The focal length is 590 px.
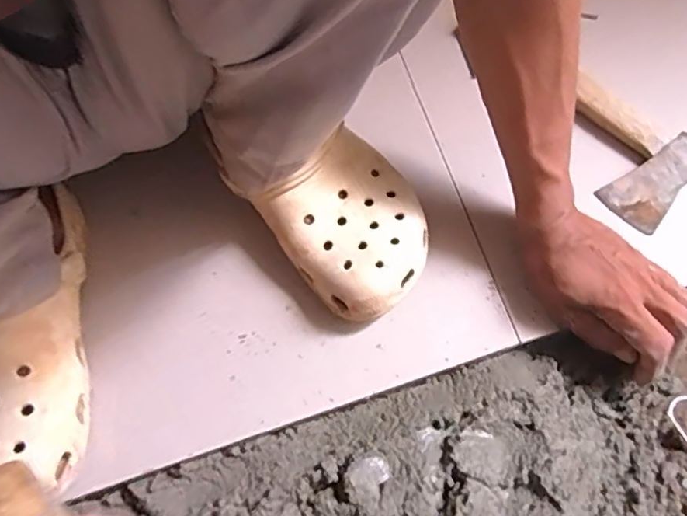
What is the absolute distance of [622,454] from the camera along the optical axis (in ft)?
1.36

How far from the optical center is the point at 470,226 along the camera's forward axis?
48.3cm

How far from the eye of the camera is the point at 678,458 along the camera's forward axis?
419 mm

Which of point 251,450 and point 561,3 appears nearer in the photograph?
point 561,3

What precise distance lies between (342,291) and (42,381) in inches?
7.89

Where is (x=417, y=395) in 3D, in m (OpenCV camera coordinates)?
(0.058, 0.102, 0.450)

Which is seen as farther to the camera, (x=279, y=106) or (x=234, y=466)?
(x=234, y=466)

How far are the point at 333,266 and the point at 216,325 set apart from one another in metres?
0.11

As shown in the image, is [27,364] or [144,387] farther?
[144,387]

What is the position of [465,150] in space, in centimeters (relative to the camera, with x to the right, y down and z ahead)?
(11.2, -9.8, 52.0)

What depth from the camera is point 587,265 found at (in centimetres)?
39.6

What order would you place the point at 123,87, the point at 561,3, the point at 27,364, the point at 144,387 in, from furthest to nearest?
1. the point at 144,387
2. the point at 27,364
3. the point at 123,87
4. the point at 561,3

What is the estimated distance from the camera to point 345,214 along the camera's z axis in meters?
0.46

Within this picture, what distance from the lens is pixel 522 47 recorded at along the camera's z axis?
0.34m

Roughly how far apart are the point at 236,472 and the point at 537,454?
0.693 feet

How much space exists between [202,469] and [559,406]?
0.845ft

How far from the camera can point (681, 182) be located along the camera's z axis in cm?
45.7

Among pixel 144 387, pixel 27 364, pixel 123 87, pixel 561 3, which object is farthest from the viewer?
pixel 144 387

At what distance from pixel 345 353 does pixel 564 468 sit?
6.91 inches

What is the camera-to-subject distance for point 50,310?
0.45 metres

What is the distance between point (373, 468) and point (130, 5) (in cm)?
31.4

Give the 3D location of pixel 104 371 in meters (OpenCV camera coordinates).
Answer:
(-0.175, 0.083, 0.494)

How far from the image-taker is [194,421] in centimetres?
45.1
